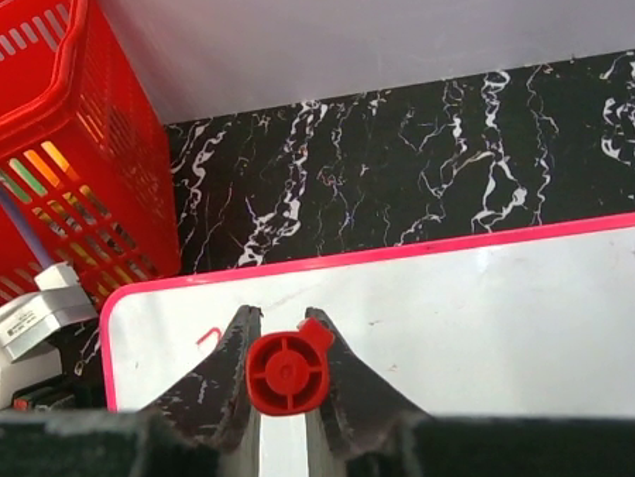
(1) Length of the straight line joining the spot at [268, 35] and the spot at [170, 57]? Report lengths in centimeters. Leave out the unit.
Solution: 13.4
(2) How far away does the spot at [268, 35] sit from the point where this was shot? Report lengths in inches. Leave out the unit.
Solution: 24.7
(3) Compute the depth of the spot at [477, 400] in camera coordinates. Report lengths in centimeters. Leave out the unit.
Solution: 24.5
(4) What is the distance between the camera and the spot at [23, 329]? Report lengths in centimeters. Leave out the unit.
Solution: 28.8
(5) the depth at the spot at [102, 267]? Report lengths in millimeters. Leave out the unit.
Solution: 520
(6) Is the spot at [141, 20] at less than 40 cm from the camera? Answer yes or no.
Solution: No.
